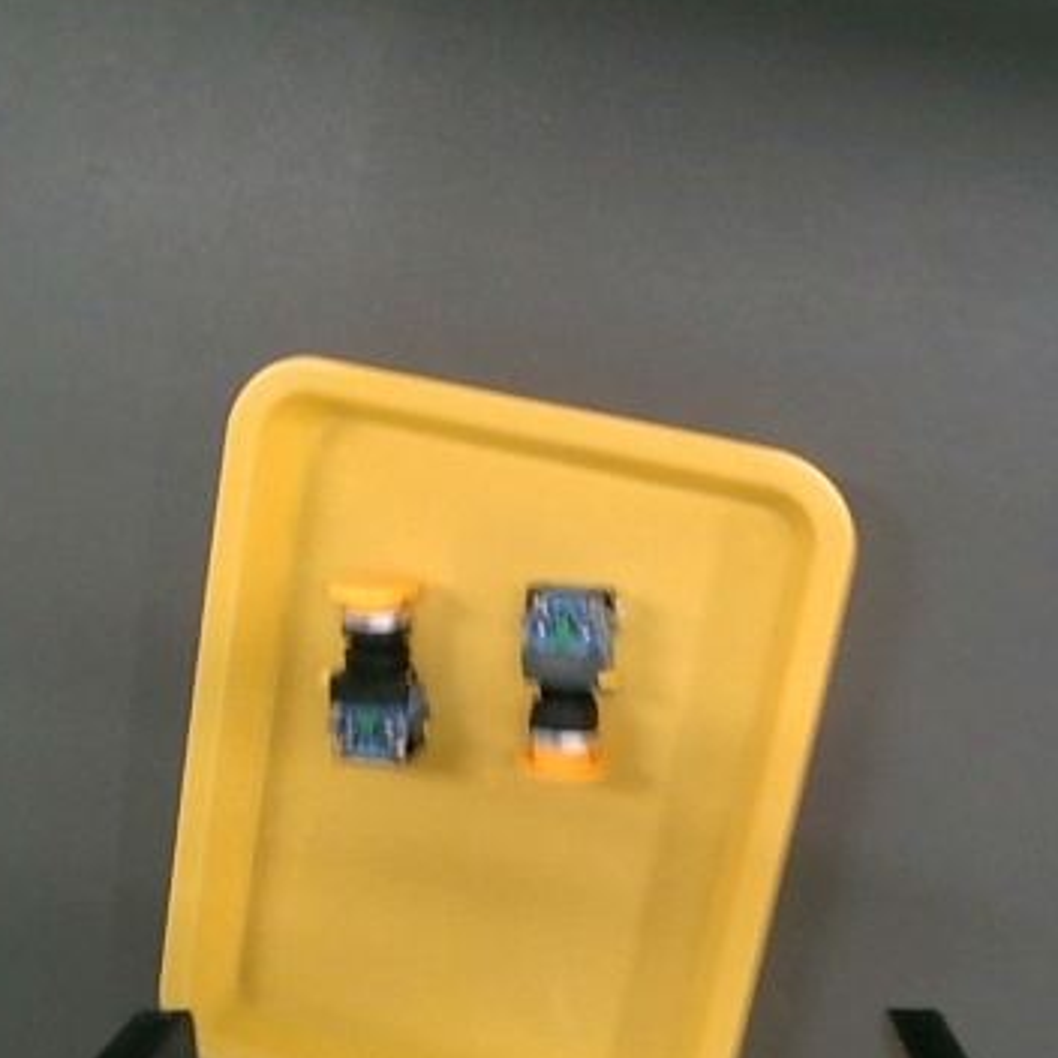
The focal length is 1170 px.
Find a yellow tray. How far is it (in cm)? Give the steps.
Location: (488, 966)
Edge pixels: (194, 723), (782, 849)
Span in pixels = sqrt((782 - 194)**2 + (849 - 723)**2) = 601 px
Real span ~ 26.2 cm
Distance from the camera = focal length * real span / span in pixels = 1170 * 26.2 / 601 = 51.0 cm
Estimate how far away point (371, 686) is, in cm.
49.2
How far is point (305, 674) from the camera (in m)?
0.532
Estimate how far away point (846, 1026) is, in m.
0.501
